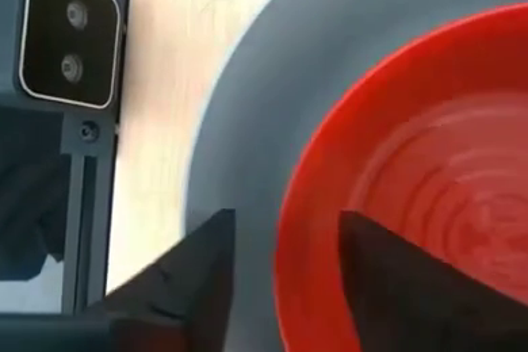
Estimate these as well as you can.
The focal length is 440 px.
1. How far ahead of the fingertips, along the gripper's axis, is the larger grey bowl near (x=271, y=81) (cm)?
Close to 1.2 cm.
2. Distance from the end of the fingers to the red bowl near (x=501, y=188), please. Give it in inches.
2.4 in in a straight line.
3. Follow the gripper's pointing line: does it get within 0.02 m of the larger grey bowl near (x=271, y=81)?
No.
